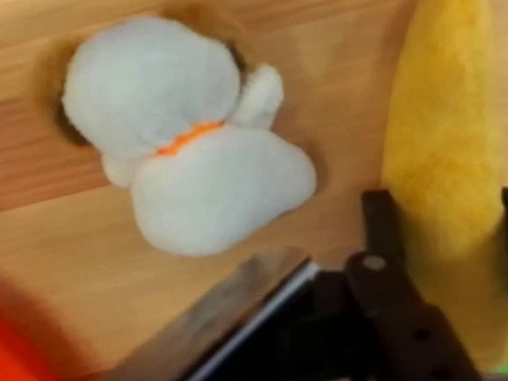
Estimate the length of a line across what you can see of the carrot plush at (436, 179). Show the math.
Actual size ≈ 3.0 cm
Edges: (387, 189), (503, 167)
Size in the image = √((503 − 387)² + (189 − 167)²) = 118 px
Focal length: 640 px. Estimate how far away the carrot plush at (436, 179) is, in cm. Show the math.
Distance = focal length × actual size / size in the image = 640 × 3.0 / 118 = 16.3 cm
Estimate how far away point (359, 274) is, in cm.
12.8
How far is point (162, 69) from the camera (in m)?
0.146
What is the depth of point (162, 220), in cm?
15.7
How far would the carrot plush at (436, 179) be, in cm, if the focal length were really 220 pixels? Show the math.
Distance = focal length × actual size / size in the image = 220 × 3.0 / 118 = 5.6 cm
